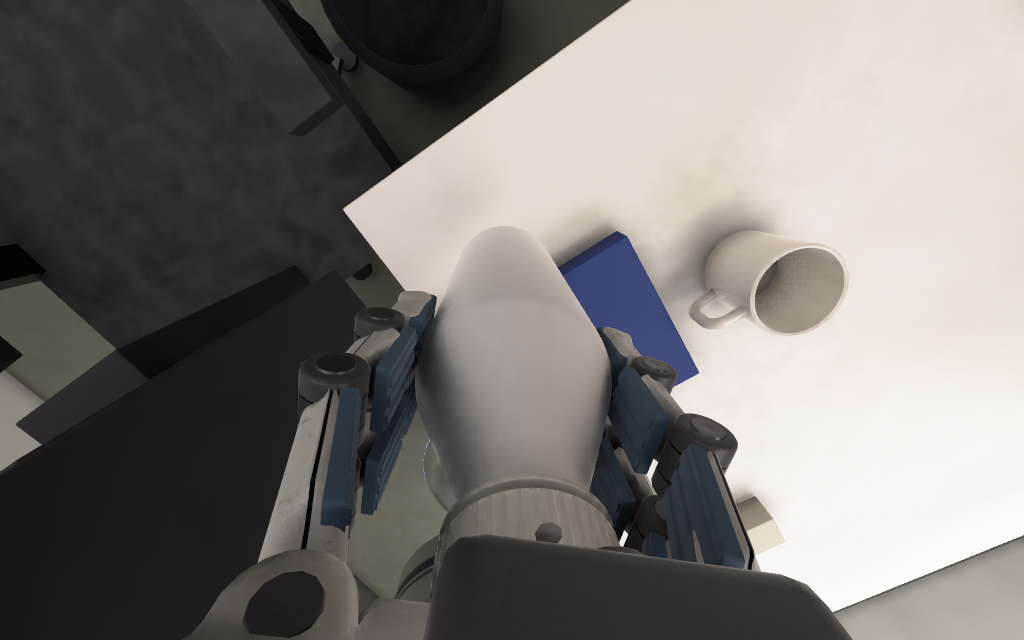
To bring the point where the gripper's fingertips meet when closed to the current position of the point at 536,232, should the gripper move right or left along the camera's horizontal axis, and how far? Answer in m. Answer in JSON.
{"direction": "right", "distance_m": 0.027}

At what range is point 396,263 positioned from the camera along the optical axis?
0.425 meters

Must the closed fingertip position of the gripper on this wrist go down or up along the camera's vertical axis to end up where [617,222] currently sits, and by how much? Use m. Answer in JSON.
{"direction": "up", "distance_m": 0.126}

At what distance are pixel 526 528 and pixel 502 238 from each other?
0.611ft

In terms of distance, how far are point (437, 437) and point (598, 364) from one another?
0.173 ft

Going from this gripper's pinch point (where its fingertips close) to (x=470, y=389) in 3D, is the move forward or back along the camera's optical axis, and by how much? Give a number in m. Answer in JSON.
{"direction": "back", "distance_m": 0.043}

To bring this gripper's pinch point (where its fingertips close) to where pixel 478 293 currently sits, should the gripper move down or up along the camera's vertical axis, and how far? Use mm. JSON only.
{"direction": "up", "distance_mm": 34}

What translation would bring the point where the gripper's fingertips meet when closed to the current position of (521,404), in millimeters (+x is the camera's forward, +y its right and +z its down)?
(-51, 4, -4)

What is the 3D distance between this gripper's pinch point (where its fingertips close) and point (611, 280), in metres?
0.282

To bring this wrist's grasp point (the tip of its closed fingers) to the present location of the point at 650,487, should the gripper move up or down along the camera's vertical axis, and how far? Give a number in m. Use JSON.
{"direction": "down", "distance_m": 0.027}

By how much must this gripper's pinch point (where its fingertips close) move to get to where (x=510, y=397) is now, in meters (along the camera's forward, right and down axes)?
(-0.049, 0.001, -0.006)

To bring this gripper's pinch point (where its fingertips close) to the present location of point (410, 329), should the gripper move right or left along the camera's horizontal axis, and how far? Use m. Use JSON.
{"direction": "left", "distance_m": 0.028}

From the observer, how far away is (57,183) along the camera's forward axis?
0.567m

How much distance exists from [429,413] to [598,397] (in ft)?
0.162

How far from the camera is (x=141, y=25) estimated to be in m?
0.505

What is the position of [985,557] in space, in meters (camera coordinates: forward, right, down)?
(1.679, 1.979, 0.992)

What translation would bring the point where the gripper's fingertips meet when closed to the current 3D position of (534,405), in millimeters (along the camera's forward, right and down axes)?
(-51, 7, -4)

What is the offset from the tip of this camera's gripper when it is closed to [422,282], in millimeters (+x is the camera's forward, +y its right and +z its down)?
(285, -95, -65)

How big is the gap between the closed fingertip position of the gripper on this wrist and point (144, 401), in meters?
0.143

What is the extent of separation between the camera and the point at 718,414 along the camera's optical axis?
505 mm
